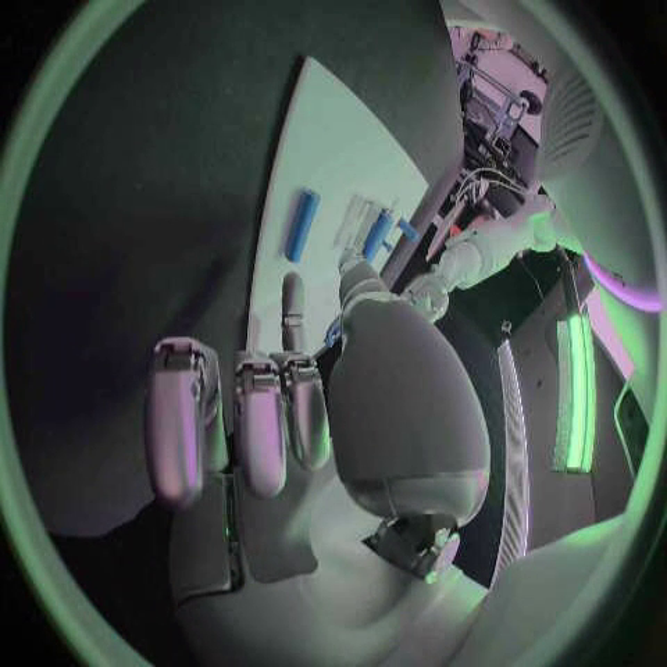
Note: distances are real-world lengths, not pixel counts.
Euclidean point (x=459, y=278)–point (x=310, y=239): 0.43 m
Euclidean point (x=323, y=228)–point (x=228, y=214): 0.10 m
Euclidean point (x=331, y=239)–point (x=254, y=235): 0.10 m
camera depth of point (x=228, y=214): 0.10 m
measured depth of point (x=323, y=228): 0.18 m
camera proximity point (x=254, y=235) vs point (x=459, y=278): point (x=254, y=235)
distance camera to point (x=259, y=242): 0.13 m
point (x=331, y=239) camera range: 0.20 m
